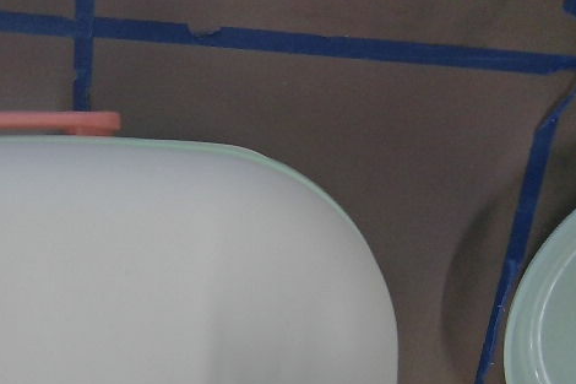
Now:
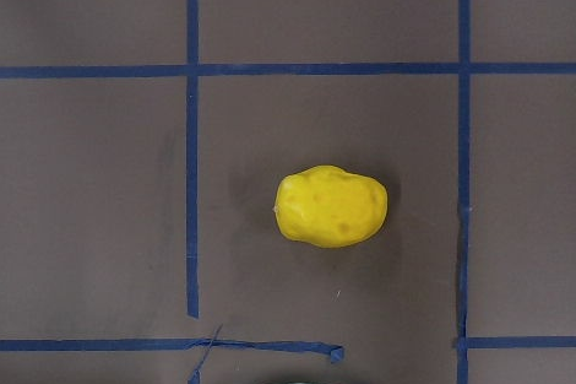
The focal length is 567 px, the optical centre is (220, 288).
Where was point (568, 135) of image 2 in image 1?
out of view
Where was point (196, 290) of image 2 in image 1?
out of view
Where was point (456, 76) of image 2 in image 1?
out of view
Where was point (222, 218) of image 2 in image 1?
out of view
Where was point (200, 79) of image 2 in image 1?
out of view
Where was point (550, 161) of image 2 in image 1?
out of view
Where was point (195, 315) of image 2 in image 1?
out of view
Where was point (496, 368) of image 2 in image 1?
out of view
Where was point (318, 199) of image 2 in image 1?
out of view
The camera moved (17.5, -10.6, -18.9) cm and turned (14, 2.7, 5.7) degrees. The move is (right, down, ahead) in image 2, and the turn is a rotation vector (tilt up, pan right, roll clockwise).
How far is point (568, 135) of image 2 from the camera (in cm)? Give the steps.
Same point in image 1: out of view, so can't triangulate
Depth by eye ~ 49.6 cm
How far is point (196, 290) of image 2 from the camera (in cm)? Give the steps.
Same point in image 1: out of view, so can't triangulate
Depth by eye ~ 50.3 cm
